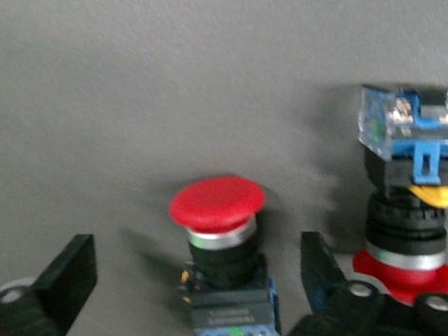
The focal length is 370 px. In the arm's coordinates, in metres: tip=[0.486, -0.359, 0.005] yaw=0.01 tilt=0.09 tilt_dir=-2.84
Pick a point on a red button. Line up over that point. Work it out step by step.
Red button: at (221, 244)
Going straight down, the gripper lands at: (199, 259)
Offset right in the image ≈ 0.011 m
Offset up in the image ≈ 0.015 m
Image right, in the arm's axes = (cos(yaw), sin(yaw)) = (cos(0.01), sin(0.01)) = (1.000, 0.010)
Image up, in the arm's axes = (-sin(yaw), cos(yaw)) = (-0.010, 1.000)
Move = offset right × image right + offset up × image up = 0.011 × (1.000, 0.010) + 0.015 × (-0.010, 1.000) = (0.011, 0.015) m
Target = tip + move = (0.486, -0.359) + (0.011, 0.015) = (0.497, -0.344) m
Length of the move = √(0.011² + 0.015²) = 0.019 m
Lined up to begin with (within 0.02 m)? 0.019 < 0.02, so yes
